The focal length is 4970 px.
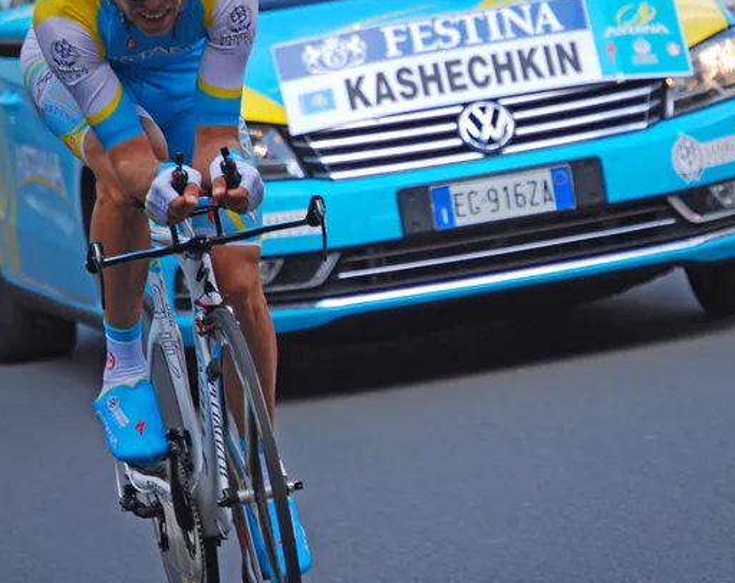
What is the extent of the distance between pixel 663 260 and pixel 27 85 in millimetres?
4790

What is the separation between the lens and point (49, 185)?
58.0 feet

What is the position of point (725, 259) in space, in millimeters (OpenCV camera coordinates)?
(1211, -109, 16786)

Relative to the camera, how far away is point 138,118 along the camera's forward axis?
35.0 feet

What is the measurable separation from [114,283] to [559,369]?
18.4ft

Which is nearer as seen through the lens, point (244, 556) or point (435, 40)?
point (244, 556)

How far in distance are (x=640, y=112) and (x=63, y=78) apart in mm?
6141

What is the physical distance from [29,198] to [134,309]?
700 cm

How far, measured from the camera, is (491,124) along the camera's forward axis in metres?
16.1

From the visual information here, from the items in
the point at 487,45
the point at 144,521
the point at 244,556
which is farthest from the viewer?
the point at 487,45

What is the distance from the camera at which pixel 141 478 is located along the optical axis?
11155 millimetres

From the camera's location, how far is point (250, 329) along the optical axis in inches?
415

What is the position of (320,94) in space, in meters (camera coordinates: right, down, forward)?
(-0.15, -0.64, 16.04)

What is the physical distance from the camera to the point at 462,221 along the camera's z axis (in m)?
15.9

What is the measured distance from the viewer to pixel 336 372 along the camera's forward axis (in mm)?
17516

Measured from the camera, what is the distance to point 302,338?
1633 cm

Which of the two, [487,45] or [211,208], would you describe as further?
[487,45]

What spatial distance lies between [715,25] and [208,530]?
22.9 ft

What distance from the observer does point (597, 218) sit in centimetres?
1622

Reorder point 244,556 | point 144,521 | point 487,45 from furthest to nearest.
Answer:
point 487,45
point 144,521
point 244,556

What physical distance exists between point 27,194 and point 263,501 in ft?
29.4

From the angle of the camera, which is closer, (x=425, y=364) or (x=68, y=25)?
(x=68, y=25)

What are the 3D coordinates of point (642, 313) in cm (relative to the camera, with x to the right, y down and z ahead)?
(102, 8, 1847)
